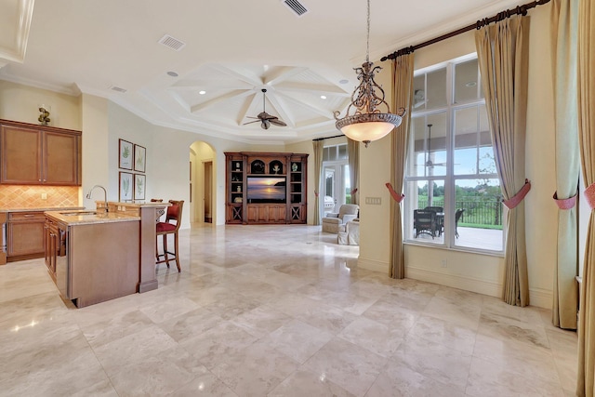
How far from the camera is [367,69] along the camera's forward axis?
2.76 m

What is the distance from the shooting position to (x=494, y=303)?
9.71 feet

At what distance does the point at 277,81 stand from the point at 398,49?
298 cm

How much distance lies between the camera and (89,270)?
2.88 m

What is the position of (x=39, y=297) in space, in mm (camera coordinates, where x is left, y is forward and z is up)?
(3107, 3092, -1187)

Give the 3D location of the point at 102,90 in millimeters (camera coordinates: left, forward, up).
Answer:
(4099, 5402, 2269)

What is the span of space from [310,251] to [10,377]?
4413 mm

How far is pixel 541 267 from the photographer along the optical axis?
114 inches

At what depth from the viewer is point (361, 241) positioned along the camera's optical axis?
4.36 meters

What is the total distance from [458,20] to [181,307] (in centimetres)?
485

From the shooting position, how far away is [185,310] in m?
2.78

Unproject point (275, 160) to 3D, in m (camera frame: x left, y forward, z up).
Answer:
(0.87, 10.23, 1.52)

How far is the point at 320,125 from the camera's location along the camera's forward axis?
882cm

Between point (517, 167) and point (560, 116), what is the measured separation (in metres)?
0.61

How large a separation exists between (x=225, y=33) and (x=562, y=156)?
14.0ft

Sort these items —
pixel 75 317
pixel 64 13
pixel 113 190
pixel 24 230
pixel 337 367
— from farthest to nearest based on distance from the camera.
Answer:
1. pixel 113 190
2. pixel 24 230
3. pixel 64 13
4. pixel 75 317
5. pixel 337 367

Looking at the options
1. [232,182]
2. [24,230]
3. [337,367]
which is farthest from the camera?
[232,182]

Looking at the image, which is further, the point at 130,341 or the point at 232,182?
the point at 232,182

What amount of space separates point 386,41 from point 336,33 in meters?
0.80

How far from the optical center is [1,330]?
7.68 feet

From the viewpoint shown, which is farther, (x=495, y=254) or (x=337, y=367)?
(x=495, y=254)

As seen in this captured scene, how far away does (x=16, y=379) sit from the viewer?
5.67ft

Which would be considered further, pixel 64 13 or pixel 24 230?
pixel 24 230
